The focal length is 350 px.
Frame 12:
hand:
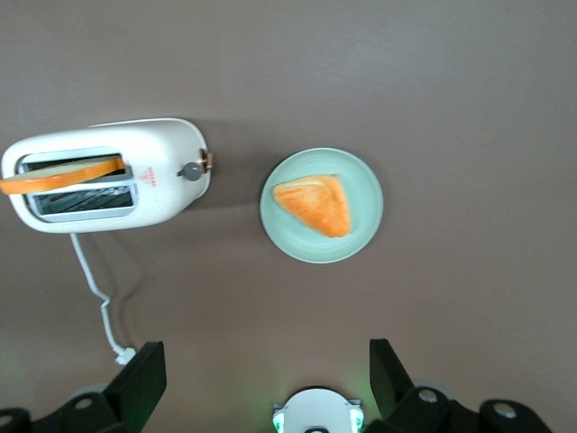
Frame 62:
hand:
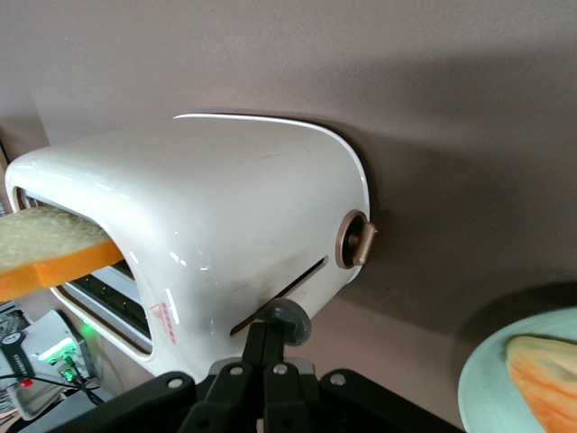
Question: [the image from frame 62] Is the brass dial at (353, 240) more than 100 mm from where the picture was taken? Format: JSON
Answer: {"value": true}

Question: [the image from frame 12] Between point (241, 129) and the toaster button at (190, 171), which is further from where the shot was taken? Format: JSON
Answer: {"value": "point (241, 129)"}

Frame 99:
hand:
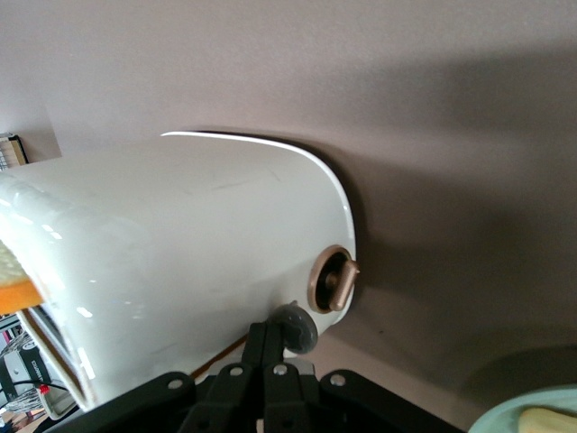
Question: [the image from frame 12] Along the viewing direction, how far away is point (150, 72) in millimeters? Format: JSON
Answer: {"value_mm": 538}

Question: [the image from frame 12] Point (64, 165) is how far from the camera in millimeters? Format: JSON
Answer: {"value_mm": 427}

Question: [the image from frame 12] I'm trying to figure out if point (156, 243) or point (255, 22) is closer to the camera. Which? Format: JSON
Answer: {"value": "point (255, 22)"}

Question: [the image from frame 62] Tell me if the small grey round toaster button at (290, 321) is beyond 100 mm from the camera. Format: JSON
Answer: {"value": true}

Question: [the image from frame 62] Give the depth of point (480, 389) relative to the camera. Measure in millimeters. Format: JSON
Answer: {"value_mm": 244}

